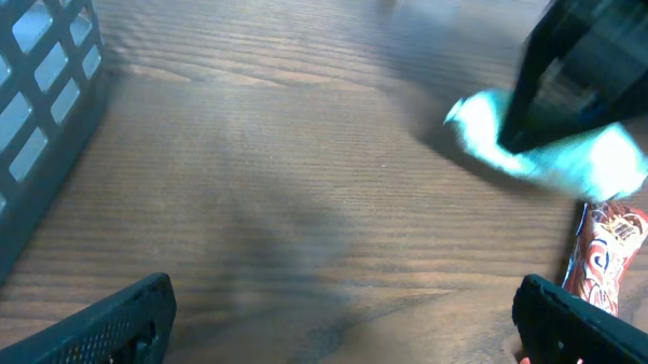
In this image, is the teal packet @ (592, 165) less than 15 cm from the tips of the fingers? no
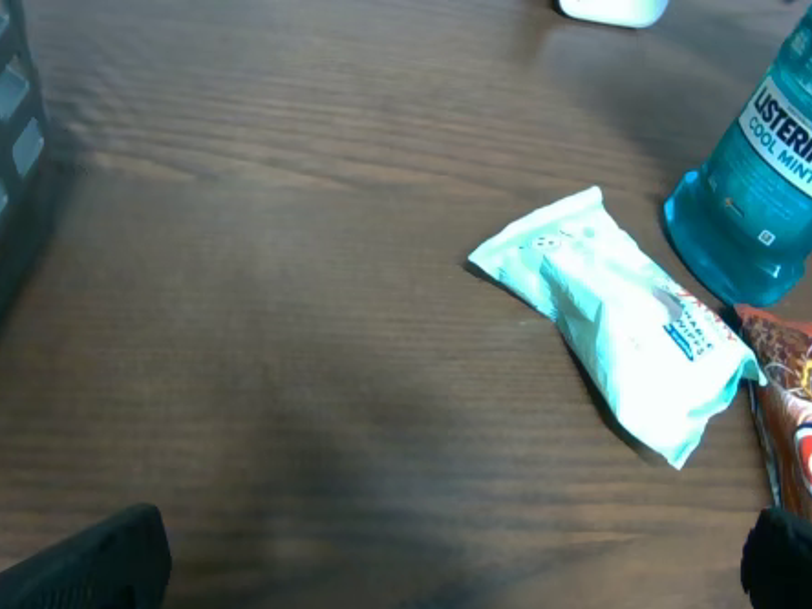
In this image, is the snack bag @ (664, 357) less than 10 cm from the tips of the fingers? no
